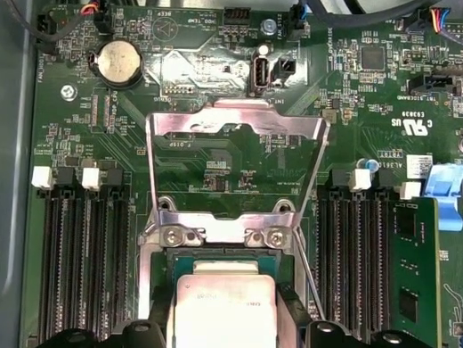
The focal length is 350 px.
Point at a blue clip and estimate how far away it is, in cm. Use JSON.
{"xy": [444, 180], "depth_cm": 16.2}
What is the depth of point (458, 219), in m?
0.161
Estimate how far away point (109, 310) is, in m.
0.156
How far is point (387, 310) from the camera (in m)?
0.158
